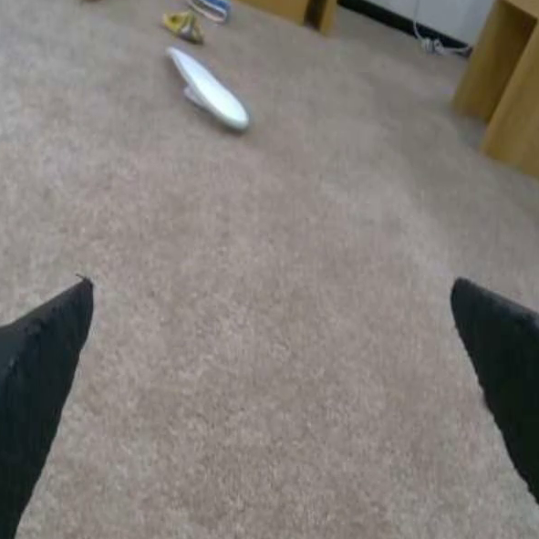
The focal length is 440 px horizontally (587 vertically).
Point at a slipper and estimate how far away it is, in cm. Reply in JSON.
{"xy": [181, 23], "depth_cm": 100.0}
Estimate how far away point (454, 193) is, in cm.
90.3
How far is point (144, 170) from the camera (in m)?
0.605
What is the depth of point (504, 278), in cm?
71.7
